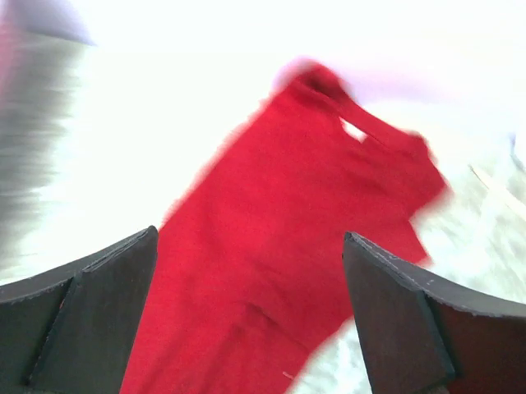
Prompt: how much further does the gripper need to advance to be level with the red cloth at x=249, y=293
Measure in centimetres. No need to be exact.
Response: 6 centimetres

